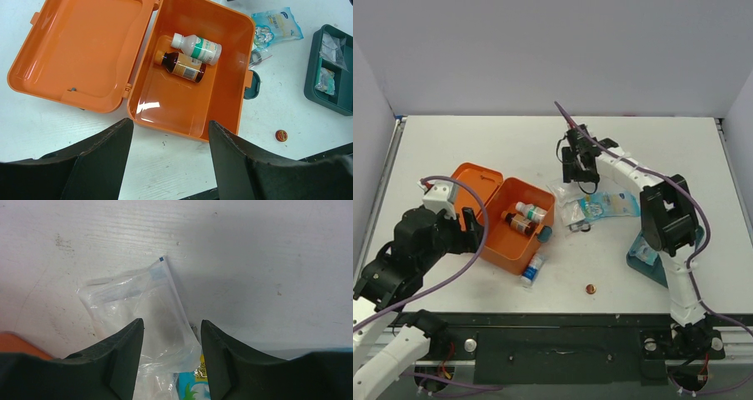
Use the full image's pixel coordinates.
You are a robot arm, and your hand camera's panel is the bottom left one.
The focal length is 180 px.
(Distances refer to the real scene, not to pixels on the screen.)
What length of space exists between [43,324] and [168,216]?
174mm

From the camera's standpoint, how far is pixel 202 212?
0.495ft

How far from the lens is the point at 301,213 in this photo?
146mm

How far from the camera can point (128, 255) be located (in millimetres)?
166

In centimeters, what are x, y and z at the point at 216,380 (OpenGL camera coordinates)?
(2.1, -4.0, -9.1)

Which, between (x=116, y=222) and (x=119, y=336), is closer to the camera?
(x=119, y=336)

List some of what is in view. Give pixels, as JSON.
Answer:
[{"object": "clear bag", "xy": [158, 308]}]

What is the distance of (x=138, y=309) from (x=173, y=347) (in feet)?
0.170

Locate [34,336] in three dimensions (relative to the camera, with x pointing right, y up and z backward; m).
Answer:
(-0.159, -0.042, -0.201)

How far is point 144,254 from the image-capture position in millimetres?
165

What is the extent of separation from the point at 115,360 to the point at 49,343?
0.174 meters

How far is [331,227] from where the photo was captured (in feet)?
0.483

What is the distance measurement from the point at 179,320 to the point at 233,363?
0.368 feet

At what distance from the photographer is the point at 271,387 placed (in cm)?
4.7

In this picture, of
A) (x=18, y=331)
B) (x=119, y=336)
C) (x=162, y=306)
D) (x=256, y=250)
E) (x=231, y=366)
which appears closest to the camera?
(x=231, y=366)

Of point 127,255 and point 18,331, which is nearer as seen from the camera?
point 127,255

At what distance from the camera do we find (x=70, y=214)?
159 millimetres

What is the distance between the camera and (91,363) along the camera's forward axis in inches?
2.21
